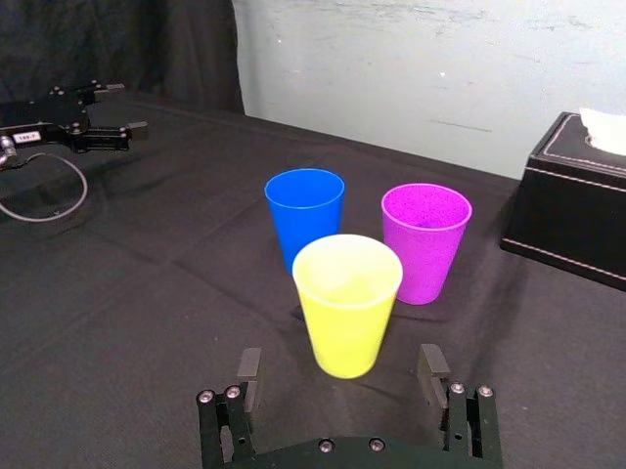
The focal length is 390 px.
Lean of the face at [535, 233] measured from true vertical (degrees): 2
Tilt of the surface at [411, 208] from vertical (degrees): 3
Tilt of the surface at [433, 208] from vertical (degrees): 4
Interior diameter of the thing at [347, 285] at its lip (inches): 2.4
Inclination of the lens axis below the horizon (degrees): 36
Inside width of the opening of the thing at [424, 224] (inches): 2.4
